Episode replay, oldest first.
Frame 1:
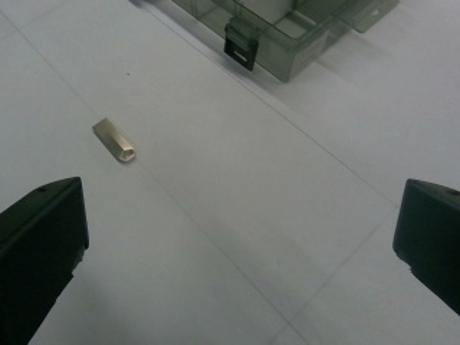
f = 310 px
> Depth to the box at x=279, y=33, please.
7.5 inches
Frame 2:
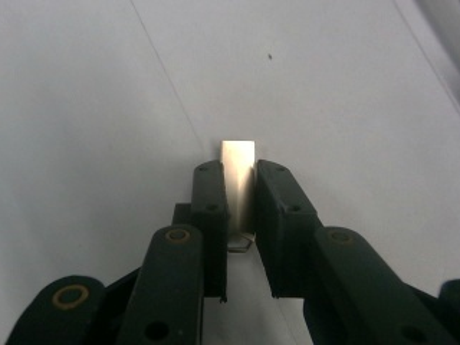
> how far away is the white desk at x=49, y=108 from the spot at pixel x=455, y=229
6.2 inches
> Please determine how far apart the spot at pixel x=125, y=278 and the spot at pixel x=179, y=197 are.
2.0 inches
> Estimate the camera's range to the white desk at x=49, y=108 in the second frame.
4.6 inches
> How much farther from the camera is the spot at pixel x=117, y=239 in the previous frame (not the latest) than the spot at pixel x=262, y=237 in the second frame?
3.7 inches
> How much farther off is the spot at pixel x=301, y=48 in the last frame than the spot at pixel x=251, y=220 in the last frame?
1.1 inches
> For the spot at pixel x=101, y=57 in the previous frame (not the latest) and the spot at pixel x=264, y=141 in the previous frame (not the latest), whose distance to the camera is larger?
the spot at pixel x=101, y=57 in the previous frame (not the latest)
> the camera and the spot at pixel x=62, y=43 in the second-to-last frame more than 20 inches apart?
no
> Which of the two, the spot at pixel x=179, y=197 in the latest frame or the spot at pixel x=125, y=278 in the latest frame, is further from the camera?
the spot at pixel x=179, y=197 in the latest frame
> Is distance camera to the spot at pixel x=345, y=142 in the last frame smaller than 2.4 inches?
no
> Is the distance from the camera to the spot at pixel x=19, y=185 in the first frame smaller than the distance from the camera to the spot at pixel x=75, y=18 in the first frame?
yes
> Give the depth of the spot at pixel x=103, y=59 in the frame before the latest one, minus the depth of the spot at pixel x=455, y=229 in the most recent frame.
4.8 inches
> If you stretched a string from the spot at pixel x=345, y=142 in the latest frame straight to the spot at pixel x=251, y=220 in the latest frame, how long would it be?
2.0 inches
